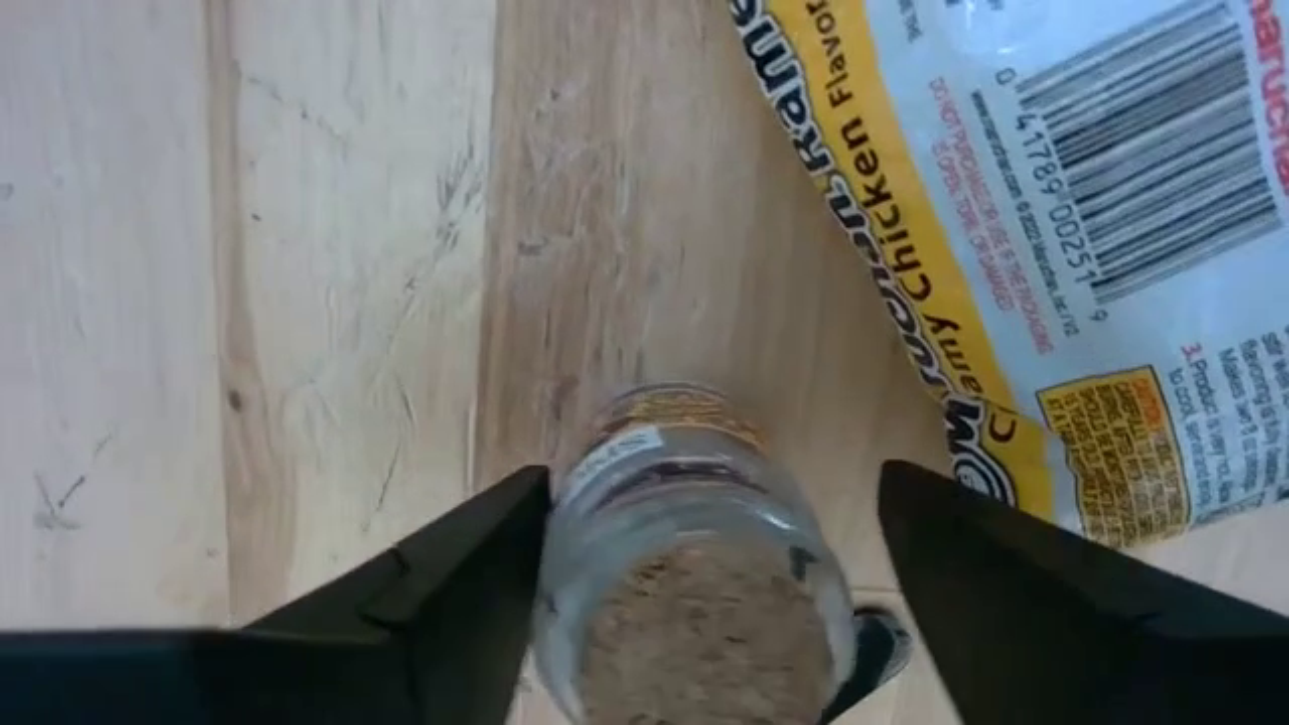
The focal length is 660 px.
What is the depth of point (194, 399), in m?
0.120
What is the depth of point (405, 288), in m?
0.117
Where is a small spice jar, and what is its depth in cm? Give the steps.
Position in the image: (673, 496)
Endpoints: (543, 557), (825, 542)
Size in the image = √((825 − 543)² + (557 − 542)²) = 282 px
Real size ≈ 3.7 cm
Depth = focal length × real size ÷ size in the image = 660 × 3.7 ÷ 282 = 8.7 cm
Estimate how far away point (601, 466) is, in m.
0.094
